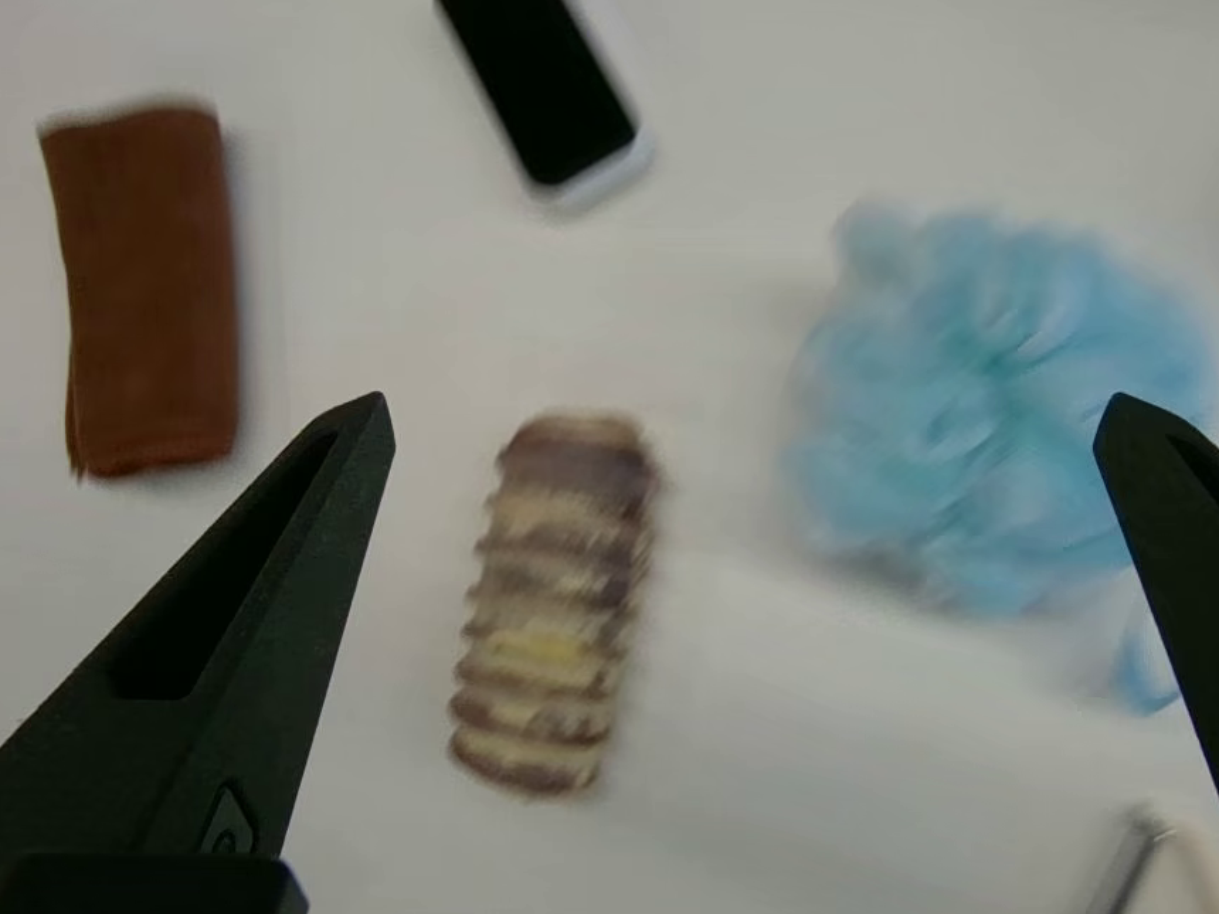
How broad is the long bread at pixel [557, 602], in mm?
69 millimeters wide.

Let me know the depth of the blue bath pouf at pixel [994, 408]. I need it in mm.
Close to 293 millimeters.

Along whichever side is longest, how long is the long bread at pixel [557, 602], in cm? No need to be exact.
Roughly 15 centimeters.

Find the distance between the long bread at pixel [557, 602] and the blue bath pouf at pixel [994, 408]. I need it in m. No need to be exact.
That's roughly 0.18 meters.

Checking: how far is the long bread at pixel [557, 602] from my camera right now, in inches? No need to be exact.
It's roughly 14 inches from the lens.

